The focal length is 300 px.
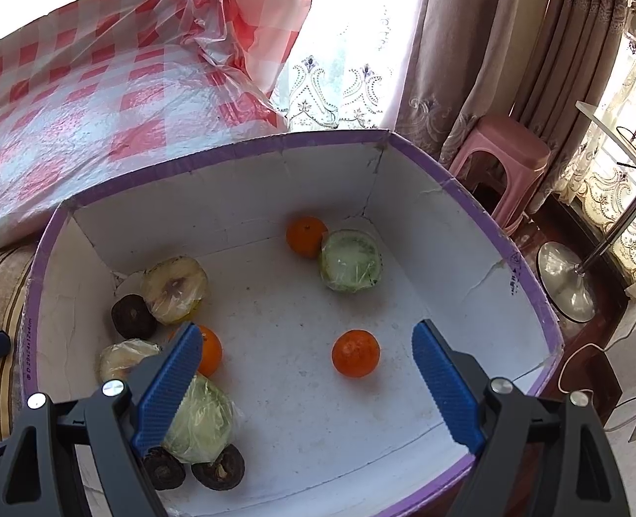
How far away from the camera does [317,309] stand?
0.275m

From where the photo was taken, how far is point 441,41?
695 millimetres

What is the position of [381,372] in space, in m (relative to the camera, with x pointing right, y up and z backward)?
(0.055, -0.098, -0.244)

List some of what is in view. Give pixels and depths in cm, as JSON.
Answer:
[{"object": "pink stool", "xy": [502, 158], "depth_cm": 82.2}, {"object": "lone orange", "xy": [355, 353], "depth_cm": 22.0}]

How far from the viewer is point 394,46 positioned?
0.842 m

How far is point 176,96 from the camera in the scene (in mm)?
282

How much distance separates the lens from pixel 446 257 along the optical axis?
0.252 metres

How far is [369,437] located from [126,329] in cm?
22.0

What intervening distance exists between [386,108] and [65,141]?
109.2 cm

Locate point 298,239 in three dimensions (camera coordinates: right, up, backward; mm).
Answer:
(-19, 19, -289)

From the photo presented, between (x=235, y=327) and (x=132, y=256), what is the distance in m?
0.123

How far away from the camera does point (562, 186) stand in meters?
1.114

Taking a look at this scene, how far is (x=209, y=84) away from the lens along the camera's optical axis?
301mm

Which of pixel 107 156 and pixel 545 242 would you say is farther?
pixel 545 242

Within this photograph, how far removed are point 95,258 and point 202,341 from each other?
19.6 cm

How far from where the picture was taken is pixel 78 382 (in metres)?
0.149

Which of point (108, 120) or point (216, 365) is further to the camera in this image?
point (108, 120)

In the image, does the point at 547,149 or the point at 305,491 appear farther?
the point at 547,149
